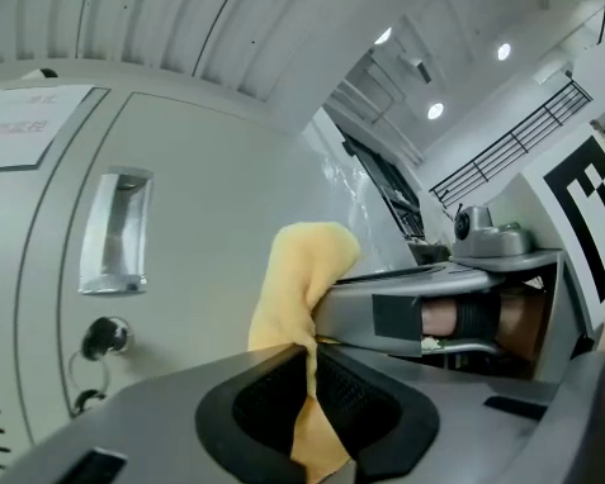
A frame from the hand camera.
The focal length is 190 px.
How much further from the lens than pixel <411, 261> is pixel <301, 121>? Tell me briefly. Approximately 55.5 centimetres.
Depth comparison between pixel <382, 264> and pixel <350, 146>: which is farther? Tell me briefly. Pixel <350, 146>.
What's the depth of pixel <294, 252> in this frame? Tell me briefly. Depth: 10.7 centimetres.
